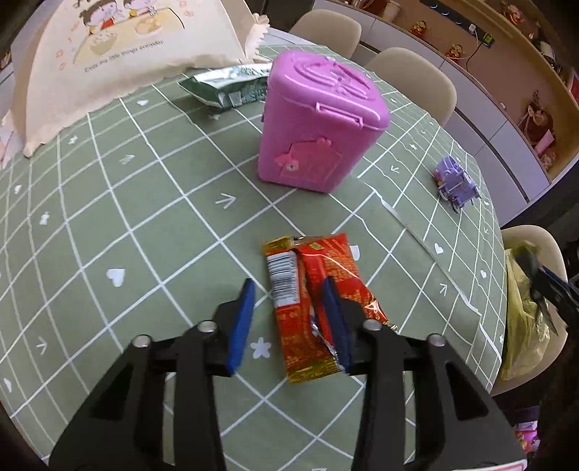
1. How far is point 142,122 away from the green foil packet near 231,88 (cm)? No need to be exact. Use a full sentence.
The actual distance between point 142,122 and the green foil packet near 231,88 is close to 10 cm.
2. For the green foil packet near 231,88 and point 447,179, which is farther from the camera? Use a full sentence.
Of the green foil packet near 231,88 and point 447,179, the more remote from the camera is point 447,179.
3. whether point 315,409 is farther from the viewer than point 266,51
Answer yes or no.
No
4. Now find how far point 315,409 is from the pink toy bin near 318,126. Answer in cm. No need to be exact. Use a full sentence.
Going straight from the pink toy bin near 318,126 to point 315,409 covers 18 cm.
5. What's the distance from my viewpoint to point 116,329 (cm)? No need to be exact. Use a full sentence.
The camera sees point 116,329 at a depth of 10 cm.
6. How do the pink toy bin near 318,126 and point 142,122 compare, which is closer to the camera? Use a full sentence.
Between the pink toy bin near 318,126 and point 142,122, the one more in the foreground is the pink toy bin near 318,126.
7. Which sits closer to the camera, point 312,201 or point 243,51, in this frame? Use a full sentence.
Measured from the camera, the closer of point 312,201 and point 243,51 is point 312,201.
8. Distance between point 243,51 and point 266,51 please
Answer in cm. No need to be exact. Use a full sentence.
The straight-line distance between point 243,51 and point 266,51 is 11 cm.
